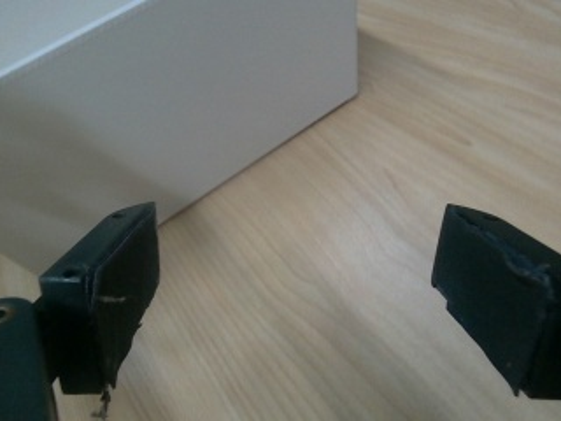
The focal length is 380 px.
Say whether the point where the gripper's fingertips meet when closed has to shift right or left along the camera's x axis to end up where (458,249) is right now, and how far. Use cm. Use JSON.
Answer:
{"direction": "right", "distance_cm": 3.8}

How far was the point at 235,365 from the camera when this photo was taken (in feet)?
0.702

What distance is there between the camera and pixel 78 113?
19.2 centimetres

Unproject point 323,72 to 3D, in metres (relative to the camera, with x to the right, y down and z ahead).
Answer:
(0.031, -0.101, 0.282)

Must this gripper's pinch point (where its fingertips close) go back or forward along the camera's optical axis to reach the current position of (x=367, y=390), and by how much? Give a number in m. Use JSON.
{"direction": "forward", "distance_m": 0.084}

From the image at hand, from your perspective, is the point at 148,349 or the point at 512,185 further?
the point at 512,185

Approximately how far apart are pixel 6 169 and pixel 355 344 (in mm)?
206

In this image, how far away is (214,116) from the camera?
0.247m

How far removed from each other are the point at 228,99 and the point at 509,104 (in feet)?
0.682

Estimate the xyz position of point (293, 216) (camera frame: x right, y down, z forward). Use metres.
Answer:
(0.009, 0.004, 0.266)

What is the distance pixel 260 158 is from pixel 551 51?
9.76 inches

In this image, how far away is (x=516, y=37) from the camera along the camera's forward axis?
333 millimetres

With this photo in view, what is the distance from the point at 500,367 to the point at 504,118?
0.839ft

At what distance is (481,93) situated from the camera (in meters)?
0.302

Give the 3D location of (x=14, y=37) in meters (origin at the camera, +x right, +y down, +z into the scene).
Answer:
(-0.236, -0.153, 0.322)

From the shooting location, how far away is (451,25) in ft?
1.175

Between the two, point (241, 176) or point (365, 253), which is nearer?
point (365, 253)

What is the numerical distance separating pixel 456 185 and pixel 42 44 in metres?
0.371

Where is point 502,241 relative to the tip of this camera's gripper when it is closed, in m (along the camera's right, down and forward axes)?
(0.042, 0.000, -0.034)

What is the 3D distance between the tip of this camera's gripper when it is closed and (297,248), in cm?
13.9

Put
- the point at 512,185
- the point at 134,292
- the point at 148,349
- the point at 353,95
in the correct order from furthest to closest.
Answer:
1. the point at 353,95
2. the point at 512,185
3. the point at 148,349
4. the point at 134,292

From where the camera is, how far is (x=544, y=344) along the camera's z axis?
69mm

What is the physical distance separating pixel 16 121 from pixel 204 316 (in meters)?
0.147

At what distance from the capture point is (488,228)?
0.274ft

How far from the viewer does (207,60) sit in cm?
21.9

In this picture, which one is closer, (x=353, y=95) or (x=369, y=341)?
(x=369, y=341)

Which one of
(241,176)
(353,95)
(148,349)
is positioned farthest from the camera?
(353,95)
